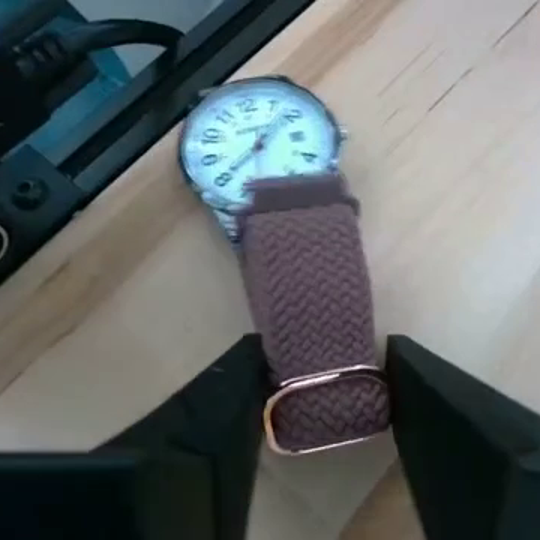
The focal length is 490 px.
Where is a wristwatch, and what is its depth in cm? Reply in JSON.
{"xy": [264, 135], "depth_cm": 11.5}
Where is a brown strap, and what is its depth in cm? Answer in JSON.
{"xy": [306, 272], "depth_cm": 9.5}
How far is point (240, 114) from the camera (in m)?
0.117
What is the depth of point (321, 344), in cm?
9.4
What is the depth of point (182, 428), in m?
0.065
